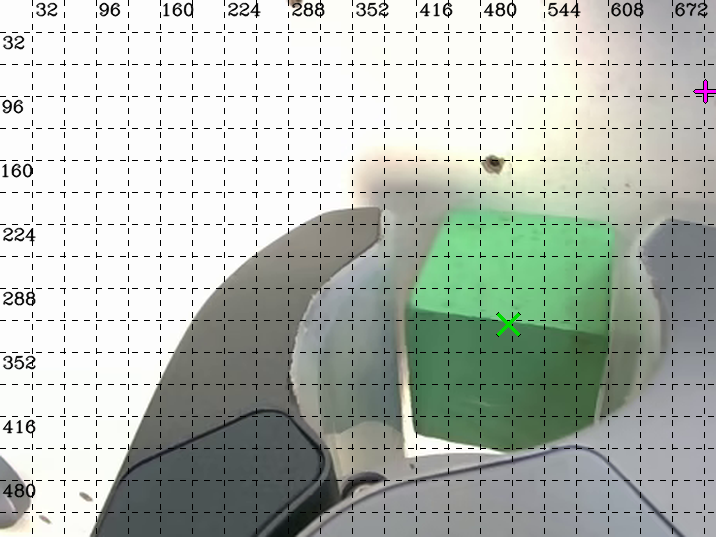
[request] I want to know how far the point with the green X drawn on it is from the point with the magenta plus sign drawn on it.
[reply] 6.1 cm
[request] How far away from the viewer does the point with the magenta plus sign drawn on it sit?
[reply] 11.6 cm
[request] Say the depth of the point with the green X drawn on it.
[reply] 11.2 cm
